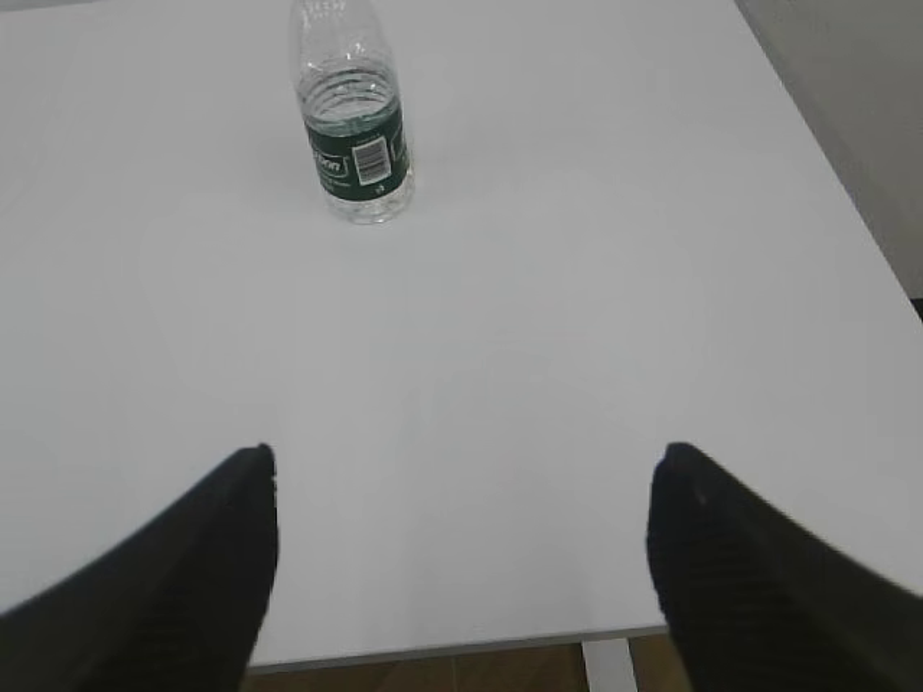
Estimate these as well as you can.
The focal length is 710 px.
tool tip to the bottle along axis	0.31 m
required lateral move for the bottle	Left
